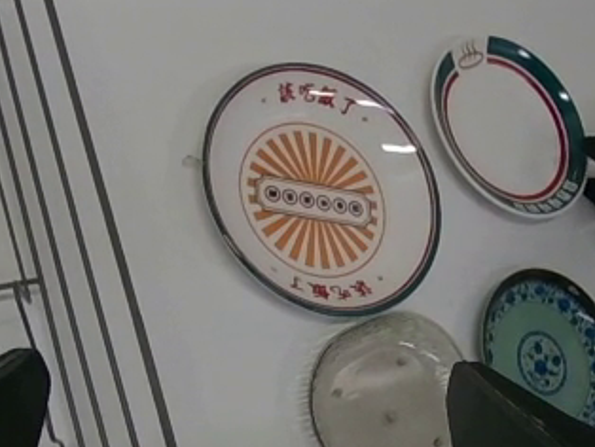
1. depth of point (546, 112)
72.7 cm or so.
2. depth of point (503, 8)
75.4 cm or so.
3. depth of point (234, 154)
54.7 cm or so.
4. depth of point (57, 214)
46.9 cm or so.
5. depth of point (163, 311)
47.9 cm or so.
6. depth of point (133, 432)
44.2 cm or so.
